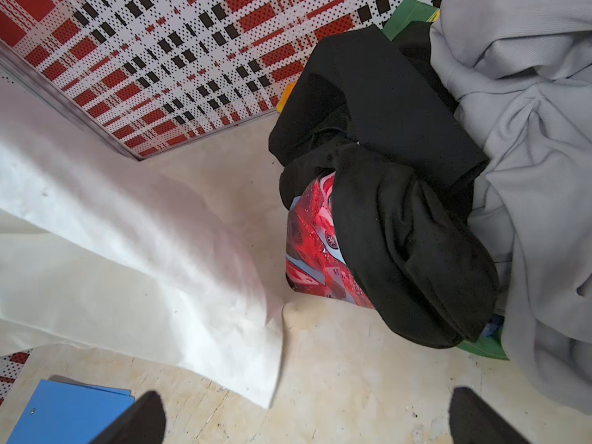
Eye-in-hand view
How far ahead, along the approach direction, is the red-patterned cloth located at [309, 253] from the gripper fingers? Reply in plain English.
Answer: Along the gripper's pointing direction, the red-patterned cloth located at [309, 253] lies ahead of the fingertips by 0.199 m.
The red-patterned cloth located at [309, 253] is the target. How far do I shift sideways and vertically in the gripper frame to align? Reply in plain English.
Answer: To center the red-patterned cloth located at [309, 253] on the tool axis, the gripper moves 0.003 m right and 0.065 m down.
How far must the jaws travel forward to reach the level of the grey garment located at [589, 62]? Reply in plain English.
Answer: The gripper's remaining advance to be level with the grey garment located at [589, 62] is 0.153 m.
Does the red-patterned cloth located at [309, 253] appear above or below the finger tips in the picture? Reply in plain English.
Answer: In the picture, the red-patterned cloth located at [309, 253] is above the finger tips.
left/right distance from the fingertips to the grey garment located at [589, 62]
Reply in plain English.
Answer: The TCP must translate sideways to align with the grey garment located at [589, 62], by 0.176 m right.
